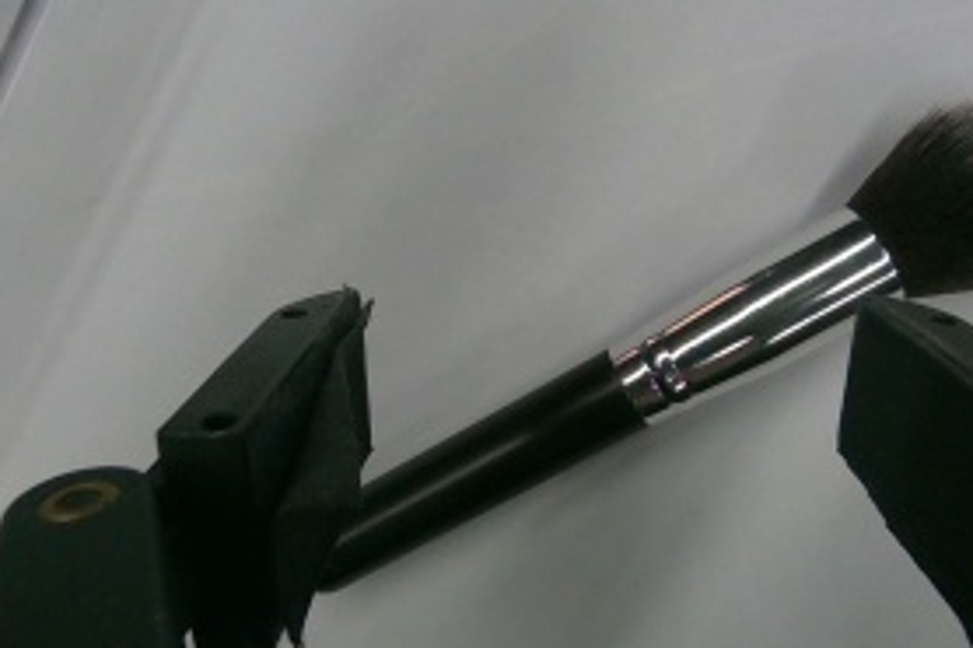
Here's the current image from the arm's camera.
Measured end to end, the chrome ferrule is approximately 5 centimeters.
